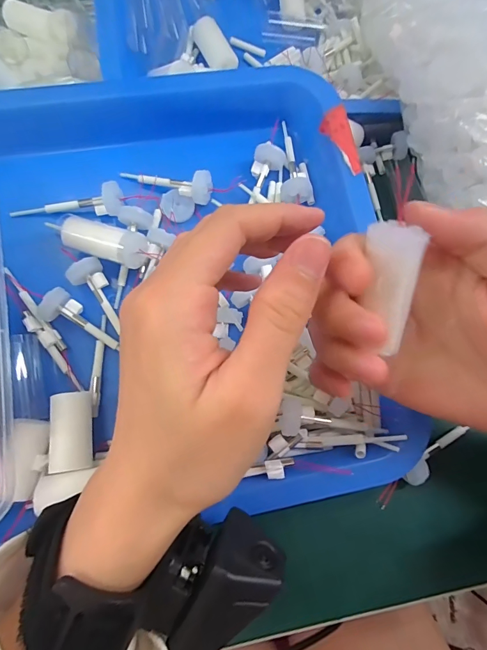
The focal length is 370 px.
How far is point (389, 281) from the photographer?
0.136 metres

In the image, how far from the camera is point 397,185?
282 mm

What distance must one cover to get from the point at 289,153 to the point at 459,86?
11.0 centimetres

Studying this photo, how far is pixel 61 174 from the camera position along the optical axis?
26.7 cm

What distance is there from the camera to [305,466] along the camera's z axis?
0.649 ft

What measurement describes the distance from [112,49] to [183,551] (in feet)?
0.995

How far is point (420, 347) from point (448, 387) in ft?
0.069

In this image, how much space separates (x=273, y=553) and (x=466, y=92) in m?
0.279

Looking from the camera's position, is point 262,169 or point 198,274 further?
point 262,169

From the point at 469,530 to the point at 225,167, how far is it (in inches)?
11.44

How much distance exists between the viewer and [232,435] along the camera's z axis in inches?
4.50

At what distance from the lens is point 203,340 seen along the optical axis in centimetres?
11.9

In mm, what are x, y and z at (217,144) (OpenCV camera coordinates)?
(-20, -138, 285)

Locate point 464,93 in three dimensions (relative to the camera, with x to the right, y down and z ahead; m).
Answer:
(0.137, -0.143, 0.230)

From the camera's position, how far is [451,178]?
0.245 m

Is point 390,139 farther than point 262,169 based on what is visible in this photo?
Yes

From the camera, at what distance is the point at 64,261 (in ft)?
0.802

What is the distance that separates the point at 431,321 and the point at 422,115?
0.174m

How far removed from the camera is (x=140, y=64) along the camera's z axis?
0.906 feet

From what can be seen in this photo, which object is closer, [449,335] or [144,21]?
[449,335]

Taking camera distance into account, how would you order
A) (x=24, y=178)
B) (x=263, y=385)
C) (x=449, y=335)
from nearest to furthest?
(x=263, y=385), (x=449, y=335), (x=24, y=178)

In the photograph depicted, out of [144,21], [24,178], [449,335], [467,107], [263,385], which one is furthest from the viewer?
[144,21]

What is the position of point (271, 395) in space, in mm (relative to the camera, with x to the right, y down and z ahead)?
(9, 22, 117)
